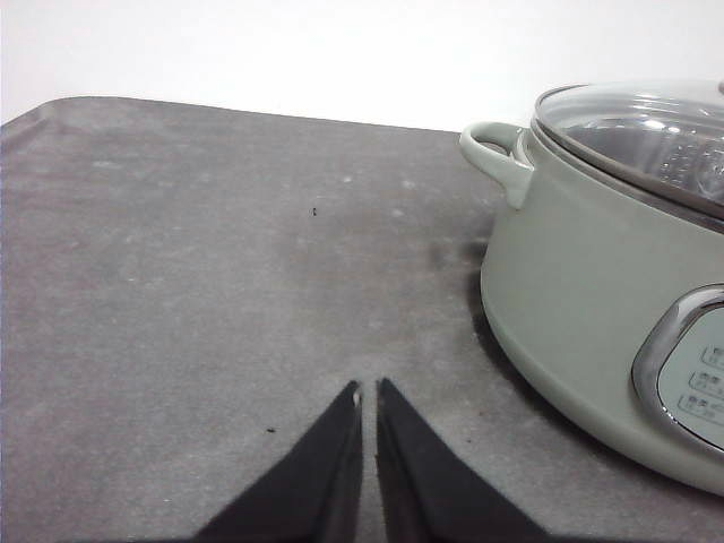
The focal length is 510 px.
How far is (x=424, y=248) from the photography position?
434 mm

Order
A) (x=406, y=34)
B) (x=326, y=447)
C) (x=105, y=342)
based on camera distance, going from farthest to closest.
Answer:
(x=406, y=34) → (x=105, y=342) → (x=326, y=447)

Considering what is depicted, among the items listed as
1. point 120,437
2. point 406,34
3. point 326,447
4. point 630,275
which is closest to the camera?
point 326,447

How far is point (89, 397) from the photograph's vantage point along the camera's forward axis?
0.866 feet

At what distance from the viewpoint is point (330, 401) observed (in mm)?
279

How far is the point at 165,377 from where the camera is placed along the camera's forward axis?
0.281 metres

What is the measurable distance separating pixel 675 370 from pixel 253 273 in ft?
0.891

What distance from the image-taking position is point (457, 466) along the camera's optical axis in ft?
0.283

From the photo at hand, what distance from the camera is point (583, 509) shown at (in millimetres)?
240

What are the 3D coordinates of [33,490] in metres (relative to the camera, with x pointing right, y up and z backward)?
(-0.146, -0.094, -0.219)

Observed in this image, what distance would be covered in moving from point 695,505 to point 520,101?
0.588 meters

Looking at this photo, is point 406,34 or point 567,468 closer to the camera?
point 567,468

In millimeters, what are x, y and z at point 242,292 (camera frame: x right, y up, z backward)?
(-92, -15, -354)

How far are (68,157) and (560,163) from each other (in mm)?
474

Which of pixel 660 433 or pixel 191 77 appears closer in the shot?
pixel 660 433

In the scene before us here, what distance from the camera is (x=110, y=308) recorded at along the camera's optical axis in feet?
1.066

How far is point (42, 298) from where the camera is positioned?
32.5 centimetres

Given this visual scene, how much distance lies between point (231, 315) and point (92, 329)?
0.079 metres

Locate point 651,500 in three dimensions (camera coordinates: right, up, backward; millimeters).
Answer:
(132, -110, -248)

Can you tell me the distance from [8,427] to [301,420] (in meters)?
0.138

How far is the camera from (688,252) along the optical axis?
198 millimetres

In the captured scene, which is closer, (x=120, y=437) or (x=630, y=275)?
(x=630, y=275)

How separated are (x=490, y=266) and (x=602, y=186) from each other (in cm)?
11.4
